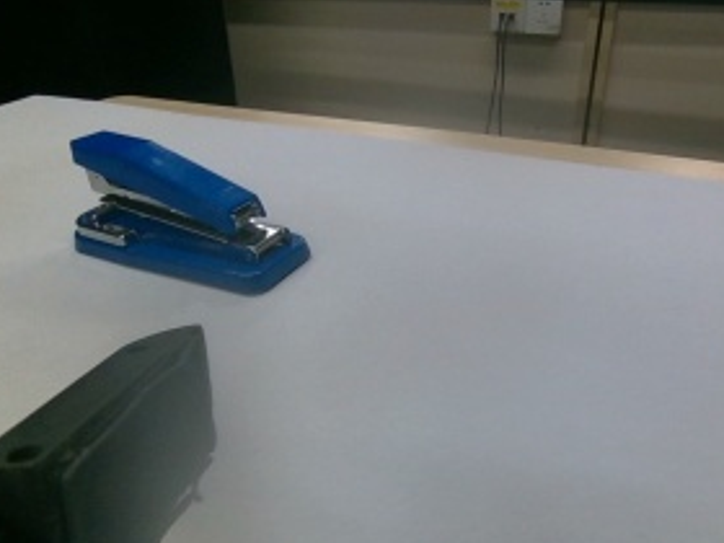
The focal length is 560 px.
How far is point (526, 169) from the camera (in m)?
0.403
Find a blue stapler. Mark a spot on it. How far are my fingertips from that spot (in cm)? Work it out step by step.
Where the fingertips would meet: at (472, 339), depth ≈ 11.2 cm
Blue stapler: at (177, 223), depth ≈ 28.9 cm
Forward = object depth - fingertip depth = 28.9 - 11.2 = 17.7 cm
Right of the fingertips ≈ -13.8 cm
Down from the fingertips ≈ -4.9 cm
Distance = √(forward² + right² + down²) = √(17.7² + (-13.8)² + (-4.9)²) = 23.0 cm
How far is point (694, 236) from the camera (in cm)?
31.4
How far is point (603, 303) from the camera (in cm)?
26.3
